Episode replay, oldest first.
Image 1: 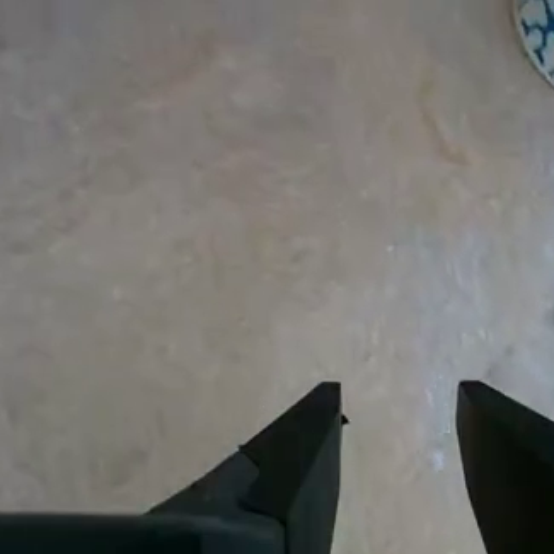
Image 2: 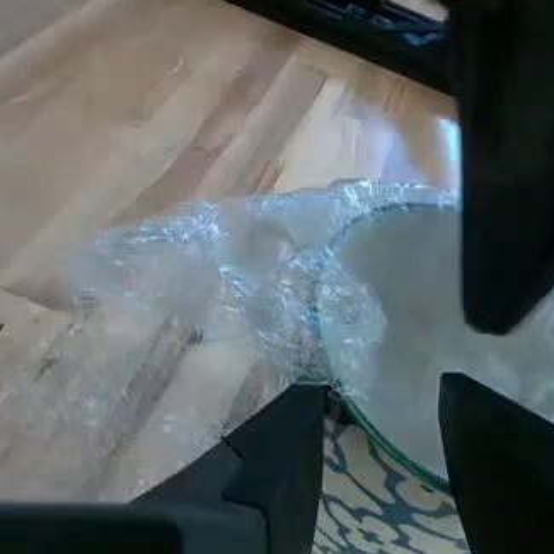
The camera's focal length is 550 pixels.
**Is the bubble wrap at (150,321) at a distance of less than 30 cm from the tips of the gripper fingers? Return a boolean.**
True

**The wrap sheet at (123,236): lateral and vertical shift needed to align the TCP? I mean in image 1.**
6.6 cm to the left, 2.4 cm up.

